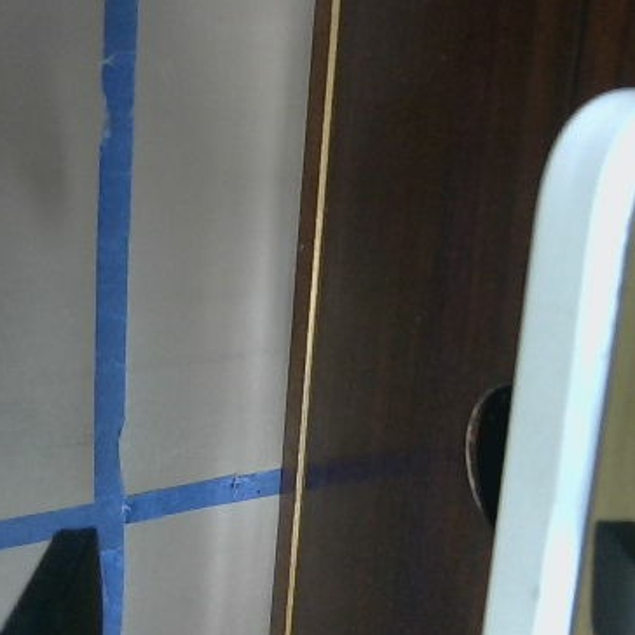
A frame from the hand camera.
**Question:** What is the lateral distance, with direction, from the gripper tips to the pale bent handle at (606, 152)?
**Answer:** Right 36 millimeters

